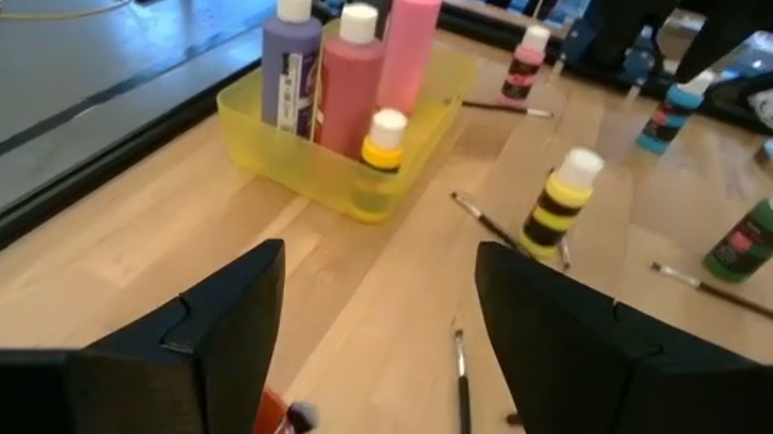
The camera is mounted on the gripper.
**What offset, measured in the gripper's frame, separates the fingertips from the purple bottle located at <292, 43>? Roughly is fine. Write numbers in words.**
Left: forty-seven millimetres, up: twenty-nine millimetres, forward: two hundred ninety-four millimetres.

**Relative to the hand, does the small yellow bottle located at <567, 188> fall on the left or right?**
Right.

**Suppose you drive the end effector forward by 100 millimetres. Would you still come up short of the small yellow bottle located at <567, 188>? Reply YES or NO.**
YES.

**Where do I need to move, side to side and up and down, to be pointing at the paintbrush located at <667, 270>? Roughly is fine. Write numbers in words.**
Right: two hundred eighty-two millimetres, down: one hundred sixty-one millimetres.

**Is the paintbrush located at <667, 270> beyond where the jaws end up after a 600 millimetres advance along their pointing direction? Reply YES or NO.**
NO.

